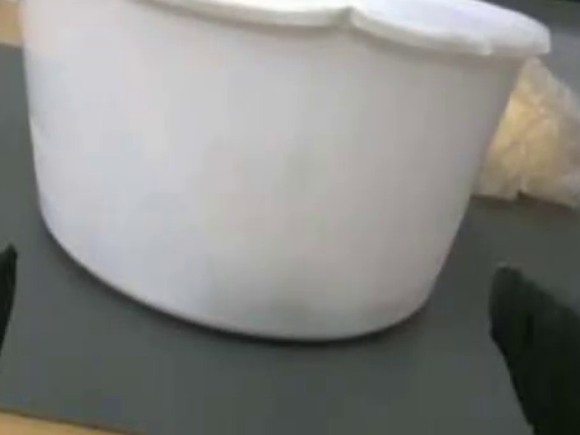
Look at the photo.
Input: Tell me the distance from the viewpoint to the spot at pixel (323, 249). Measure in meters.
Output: 0.217 m
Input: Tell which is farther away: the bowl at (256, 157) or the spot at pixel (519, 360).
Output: the bowl at (256, 157)
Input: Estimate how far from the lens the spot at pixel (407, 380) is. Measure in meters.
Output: 0.229 m
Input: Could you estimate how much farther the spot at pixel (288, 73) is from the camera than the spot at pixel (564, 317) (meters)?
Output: 0.072 m
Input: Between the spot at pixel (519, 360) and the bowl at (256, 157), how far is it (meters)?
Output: 0.095 m
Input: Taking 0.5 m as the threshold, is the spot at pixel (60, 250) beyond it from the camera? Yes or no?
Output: no
